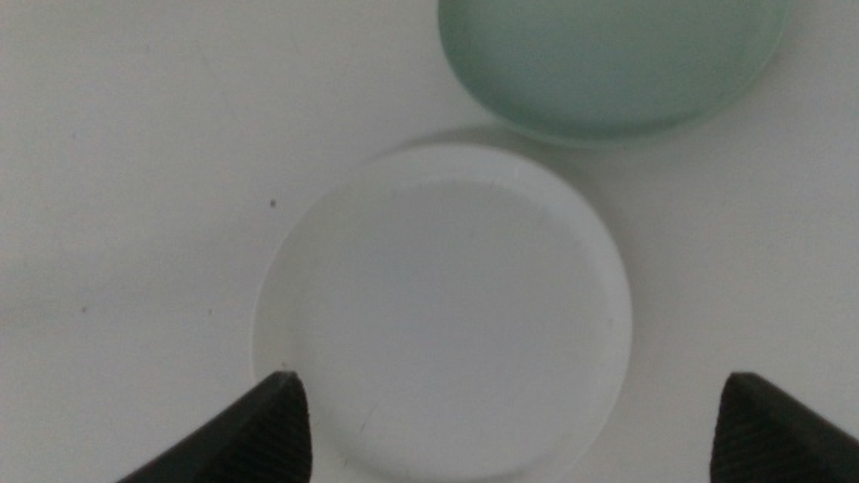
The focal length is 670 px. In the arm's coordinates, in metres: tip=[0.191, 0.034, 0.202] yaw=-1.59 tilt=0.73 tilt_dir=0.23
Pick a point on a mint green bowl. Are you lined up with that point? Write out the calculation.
Mint green bowl: at (610, 51)
Spot straight below the gripper: (585, 465)
Error right in the image ≈ 0.024 m
Error up in the image ≈ 0.210 m
Image right, in the arm's axes = (cos(yaw), sin(yaw)) = (cos(-1.59), sin(-1.59)) = (-0.019, -1.000)
Image up, in the arm's axes = (-sin(yaw), cos(yaw)) = (1.000, -0.019)
Move = error right × image right + error up × image up = 0.024 × (-0.019, -1.000) + 0.210 × (1.000, -0.019) = (0.210, -0.028) m
Target = tip + move = (0.191, 0.034) + (0.210, -0.028) = (0.401, 0.006) m
Distance to move = √(0.210² + (-0.028)²) = 0.212 m
Lined up (within 0.02 m)? 0.212 ≥ 0.02, so no
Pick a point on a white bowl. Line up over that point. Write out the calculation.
White bowl: at (446, 320)
Spot straight below the gripper: (585, 465)
Error right in the image ≈ -0.065 m
Error up in the image ≈ 0.068 m
Image right, in the arm's axes = (cos(yaw), sin(yaw)) = (cos(-1.59), sin(-1.59)) = (-0.019, -1.000)
Image up, in the arm's axes = (-sin(yaw), cos(yaw)) = (1.000, -0.019)
Move = error right × image right + error up × image up = -0.065 × (-0.019, -1.000) + 0.068 × (1.000, -0.019) = (0.069, 0.064) m
Target = tip + move = (0.191, 0.034) + (0.069, 0.064) = (0.260, 0.098) m
Distance to move = √(0.069² + 0.064²) = 0.094 m
Lined up to begin with (within 0.02 m)? 0.094 ≥ 0.02, so no
